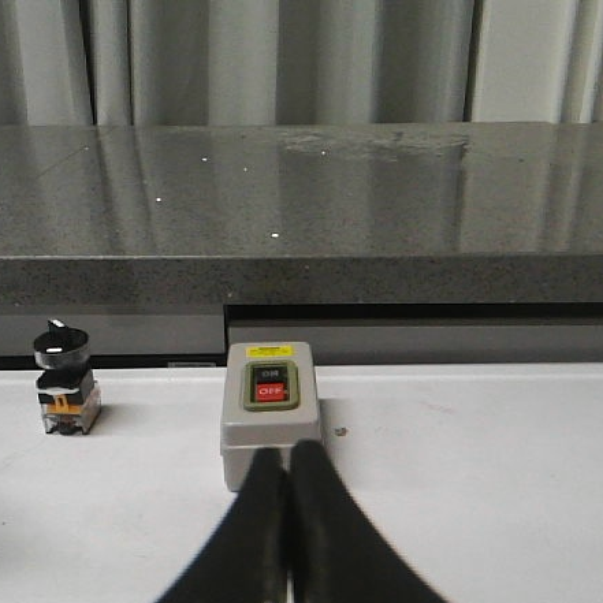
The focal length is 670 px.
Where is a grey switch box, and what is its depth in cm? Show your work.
Pixel: (270, 393)
Opposite edges: (222, 417), (319, 414)
Size in the image = √((319 − 222)² + (417 − 414)²) = 97 px
Actual size ≈ 5.7 cm
Distance from the camera = focal length × actual size ÷ size in the image = 670 × 5.7 ÷ 97 = 39.4 cm
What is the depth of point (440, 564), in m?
0.355
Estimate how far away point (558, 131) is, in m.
1.013
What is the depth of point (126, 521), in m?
0.385
